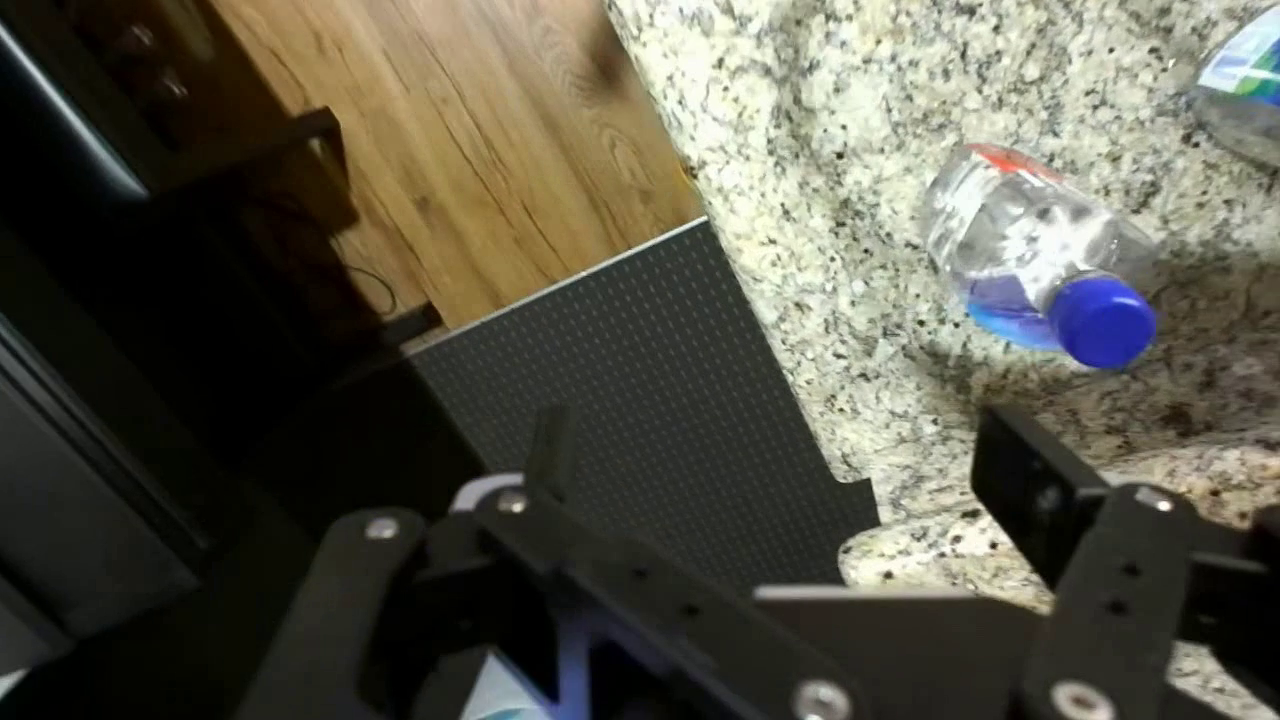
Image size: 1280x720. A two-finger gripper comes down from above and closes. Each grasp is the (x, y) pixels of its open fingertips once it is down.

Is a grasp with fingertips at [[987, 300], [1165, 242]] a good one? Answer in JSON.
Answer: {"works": true}

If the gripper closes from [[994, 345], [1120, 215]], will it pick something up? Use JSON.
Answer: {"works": true}

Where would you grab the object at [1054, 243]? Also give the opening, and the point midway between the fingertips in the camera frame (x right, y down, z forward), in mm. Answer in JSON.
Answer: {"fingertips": [[988, 339], [1162, 235]], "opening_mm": 70, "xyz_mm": [167, -28, 288]}

